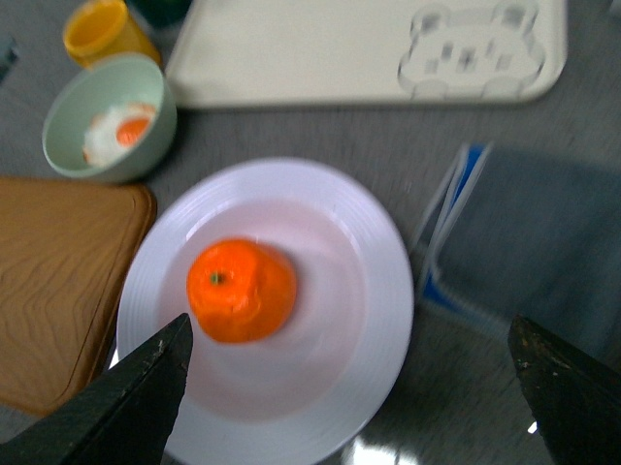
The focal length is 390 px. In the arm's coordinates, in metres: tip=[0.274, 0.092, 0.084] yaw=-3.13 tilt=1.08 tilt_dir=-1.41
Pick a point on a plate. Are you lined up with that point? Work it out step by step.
Plate: pixel (283, 397)
Going straight down, the gripper lands at: (387, 400)
Offset right in the picture ≈ -0.068 m
Offset up in the picture ≈ 0.005 m
Picture right, in the arm's axes = (cos(yaw), sin(yaw)) = (cos(-3.13), sin(-3.13)) = (-1.000, -0.012)
Picture up, in the arm's axes = (-sin(yaw), cos(yaw)) = (0.012, -1.000)
Move = offset right · picture right + offset up · picture up = -0.068 · (-1.000, -0.012) + 0.005 · (0.012, -1.000) = (0.068, -0.004) m
Target = tip + move = (0.274, 0.092) + (0.068, -0.004) = (0.342, 0.088) m
Distance to move = √(0.068² + (-0.004)²) = 0.068 m
Lined up (within 0.02 m)? 0.068 ≥ 0.02, so no
